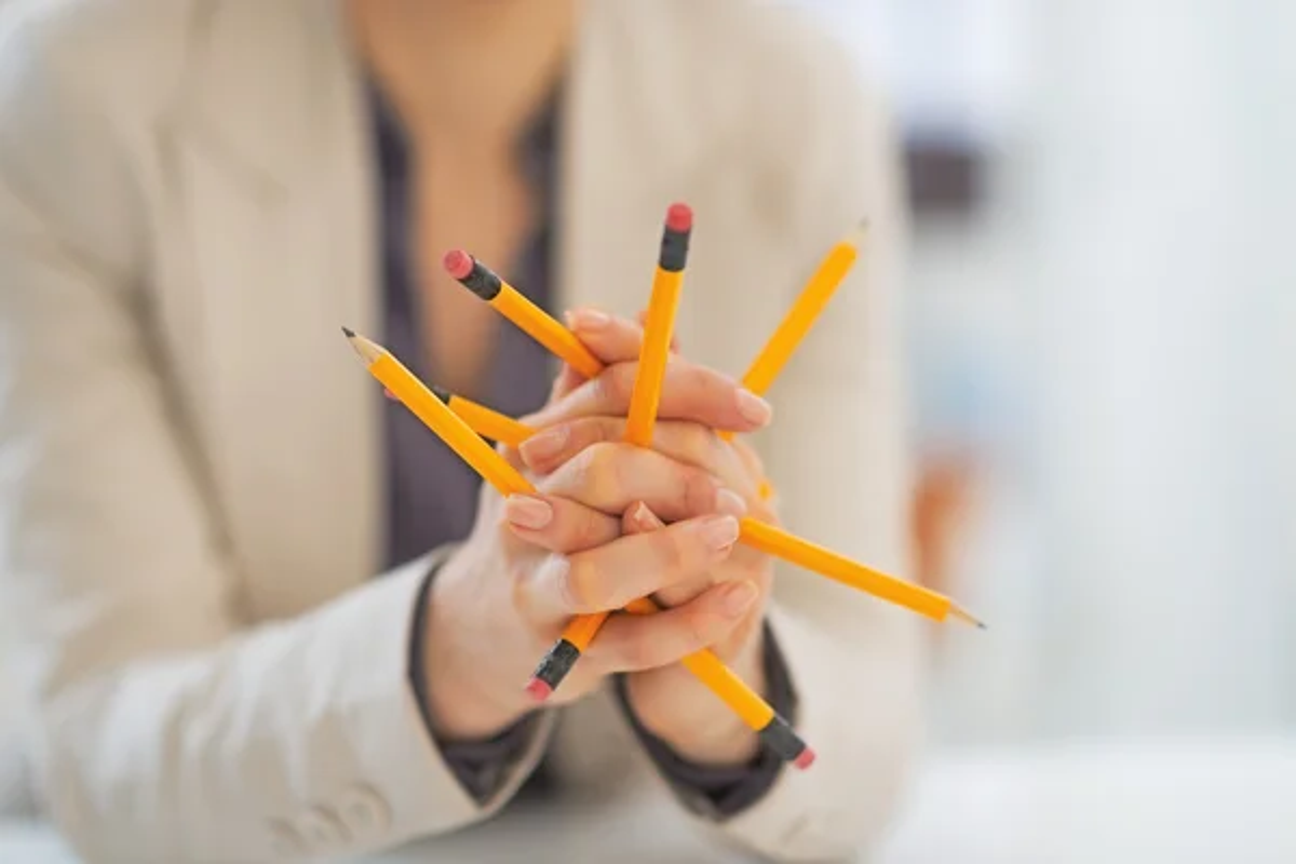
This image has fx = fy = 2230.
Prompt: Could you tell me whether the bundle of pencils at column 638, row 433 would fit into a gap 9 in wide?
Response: Yes.

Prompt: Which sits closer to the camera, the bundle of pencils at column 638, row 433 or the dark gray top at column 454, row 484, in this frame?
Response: bundle of pencils

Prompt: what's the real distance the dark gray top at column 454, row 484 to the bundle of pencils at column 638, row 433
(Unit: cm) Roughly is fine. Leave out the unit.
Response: 24

